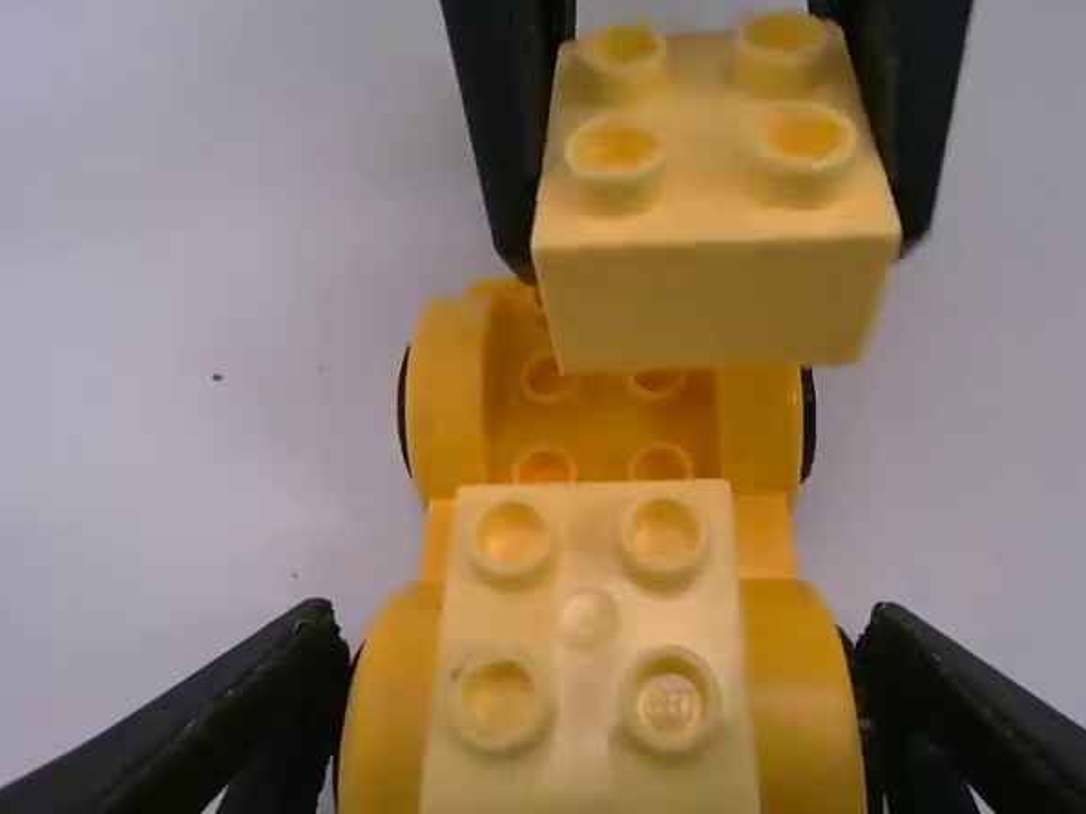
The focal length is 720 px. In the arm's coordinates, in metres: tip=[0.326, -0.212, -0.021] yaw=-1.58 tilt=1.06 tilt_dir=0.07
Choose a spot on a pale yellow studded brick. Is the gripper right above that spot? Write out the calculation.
Pale yellow studded brick: pixel (588, 617)
Where the gripper would land: (597, 641)
Gap right in the picture ≈ 0.003 m
Gap up in the picture ≈ -0.004 m
Picture right, in the arm's axes = (cos(yaw), sin(yaw)) = (cos(-1.58), sin(-1.58)) = (-0.009, -1.000)
Picture up, in the arm's axes = (-sin(yaw), cos(yaw)) = (1.000, -0.009)
Move = gap right × picture right + gap up × picture up = 0.003 × (-0.009, -1.000) + (-0.004) × (1.000, -0.009) = (-0.004, -0.003) m
Goal = tip + move = (0.326, -0.212) + (-0.004, -0.003) = (0.322, -0.215) m
Length of the move = √((-0.004)² + (-0.003)²) = 0.005 m
Lined up (within 0.02 m)? 0.005 < 0.02, so yes
